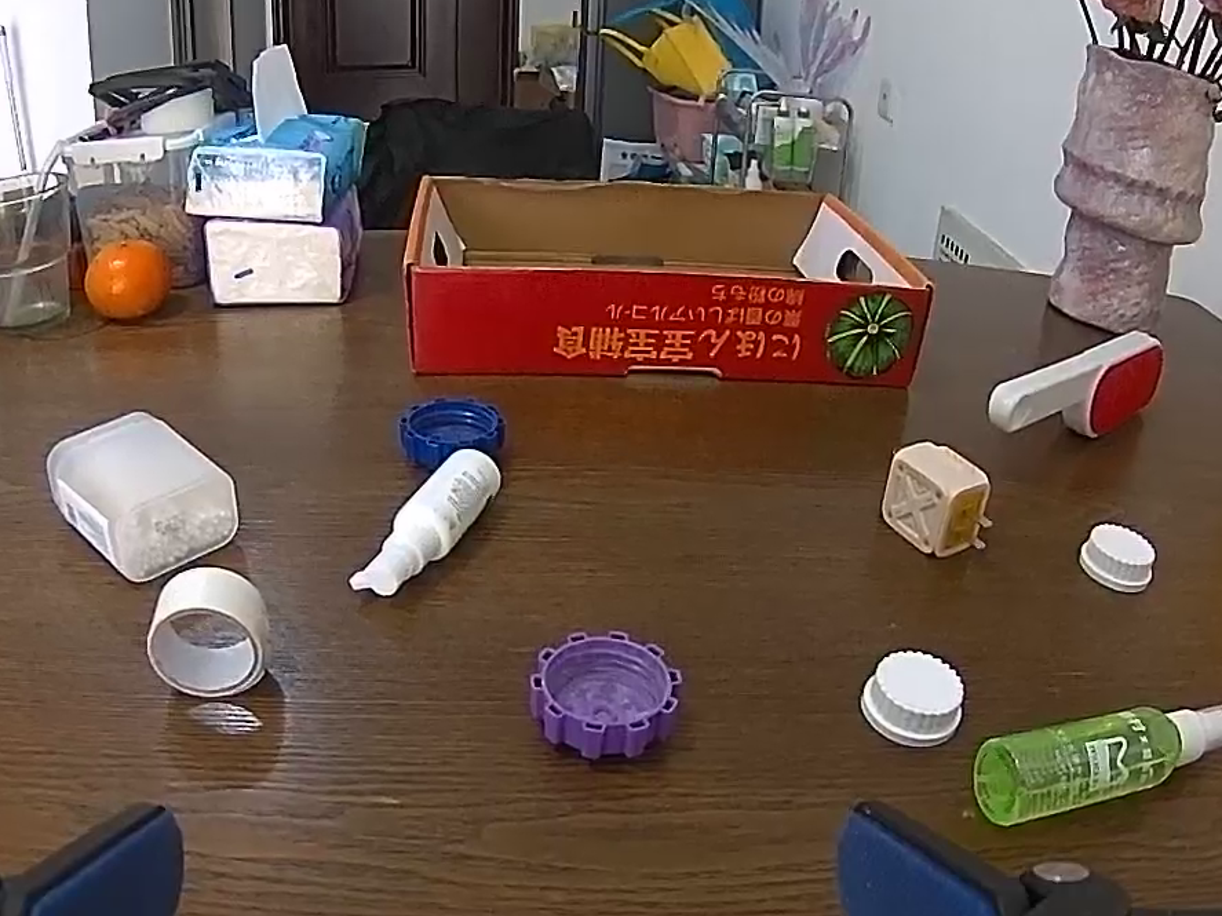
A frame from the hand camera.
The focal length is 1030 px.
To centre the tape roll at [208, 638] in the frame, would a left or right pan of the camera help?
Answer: left
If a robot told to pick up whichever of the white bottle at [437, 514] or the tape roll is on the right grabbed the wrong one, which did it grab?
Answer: the tape roll
